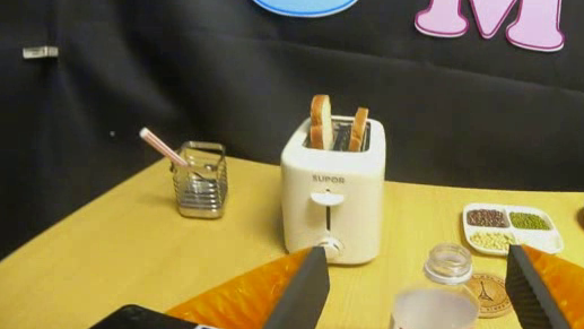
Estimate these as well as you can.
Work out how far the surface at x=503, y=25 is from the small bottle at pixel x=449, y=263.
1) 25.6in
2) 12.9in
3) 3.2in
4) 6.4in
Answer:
1) 25.6in
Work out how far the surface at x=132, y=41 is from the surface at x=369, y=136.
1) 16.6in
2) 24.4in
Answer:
2) 24.4in
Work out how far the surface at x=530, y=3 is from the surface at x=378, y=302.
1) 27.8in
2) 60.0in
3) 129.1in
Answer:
1) 27.8in
